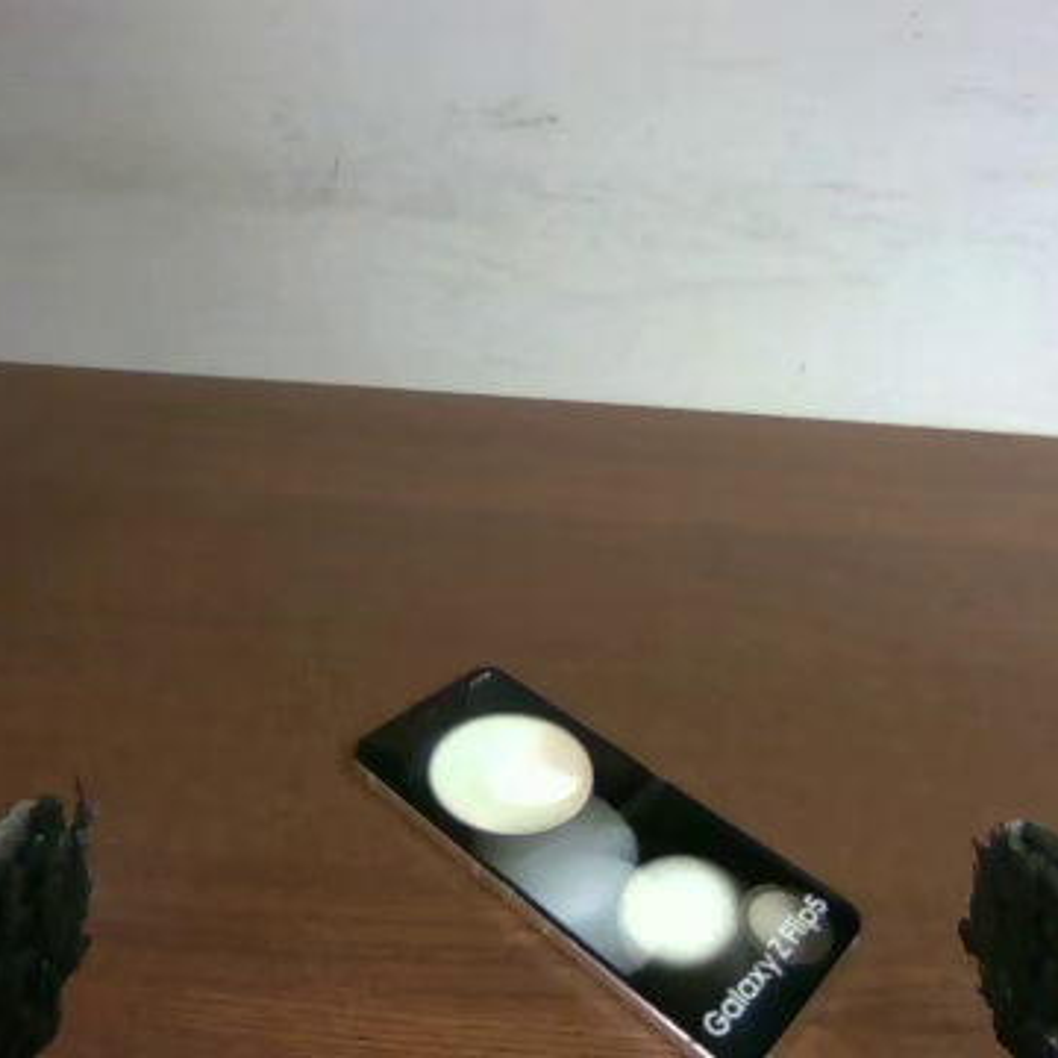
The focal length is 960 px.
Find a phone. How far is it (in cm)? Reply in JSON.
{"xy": [700, 924], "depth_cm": 28.4}
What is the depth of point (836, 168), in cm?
54.6
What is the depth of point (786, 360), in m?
0.604
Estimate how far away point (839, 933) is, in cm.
28.4
